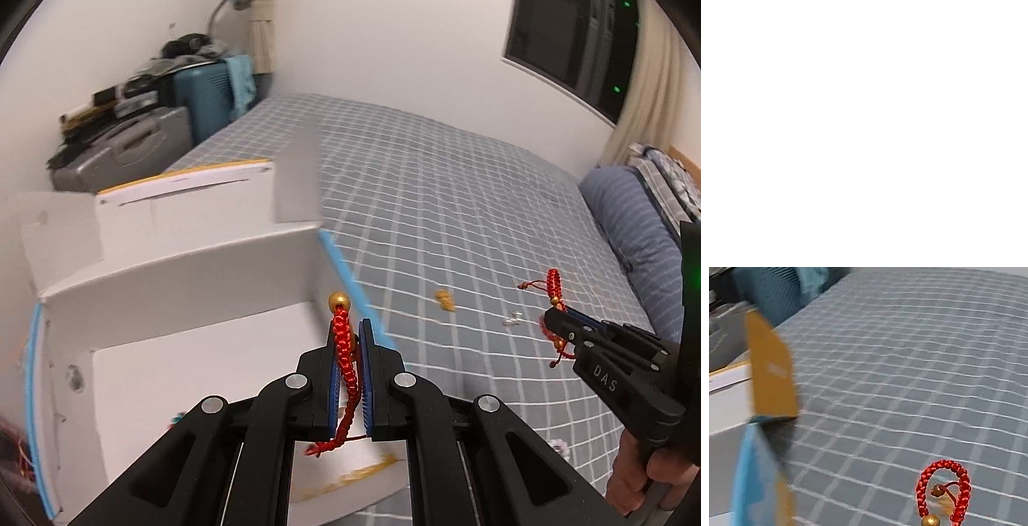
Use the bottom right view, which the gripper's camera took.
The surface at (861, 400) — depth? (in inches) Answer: ~20.4 in
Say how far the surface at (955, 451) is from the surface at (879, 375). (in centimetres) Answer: ~25.3 cm
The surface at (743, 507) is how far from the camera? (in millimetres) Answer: ~212 mm
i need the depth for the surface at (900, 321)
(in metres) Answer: ~0.806 m
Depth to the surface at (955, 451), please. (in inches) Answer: ~14.6 in
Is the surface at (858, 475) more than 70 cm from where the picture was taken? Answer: No
